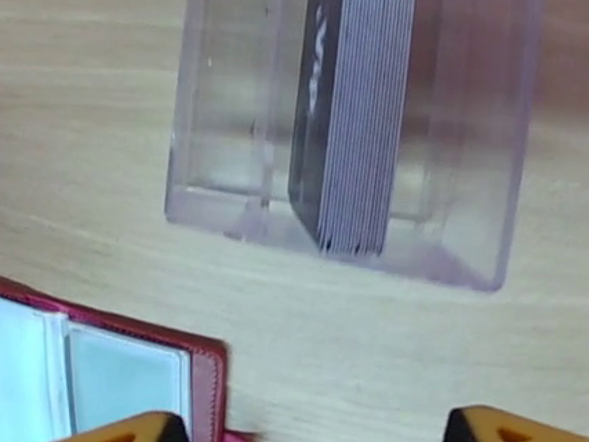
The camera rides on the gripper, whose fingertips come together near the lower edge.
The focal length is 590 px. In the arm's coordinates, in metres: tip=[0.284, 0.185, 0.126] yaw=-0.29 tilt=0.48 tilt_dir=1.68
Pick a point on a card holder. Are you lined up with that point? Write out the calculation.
Card holder: at (61, 361)
Going straight down, the gripper lands at: (383, 270)
Gap right in the picture ≈ -0.142 m
Gap up in the picture ≈ -0.051 m
Picture right, in the arm's axes = (cos(yaw), sin(yaw)) = (cos(-0.29), sin(-0.29)) = (0.958, -0.286)
Picture up, in the arm's axes = (-sin(yaw), cos(yaw)) = (0.286, 0.958)
Move = gap right × picture right + gap up × picture up = -0.142 × (0.958, -0.286) + (-0.051) × (0.286, 0.958) = (-0.151, -0.008) m
Goal = tip + move = (0.284, 0.185) + (-0.151, -0.008) = (0.133, 0.177) m
Distance to move = √((-0.151)² + (-0.008)²) = 0.151 m
Lined up (within 0.02 m)? 0.151 ≥ 0.02, so no
